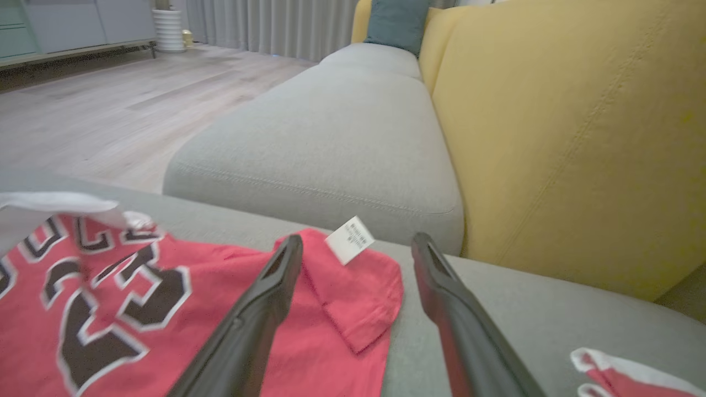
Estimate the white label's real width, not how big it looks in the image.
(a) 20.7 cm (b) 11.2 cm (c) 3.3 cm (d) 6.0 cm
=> c
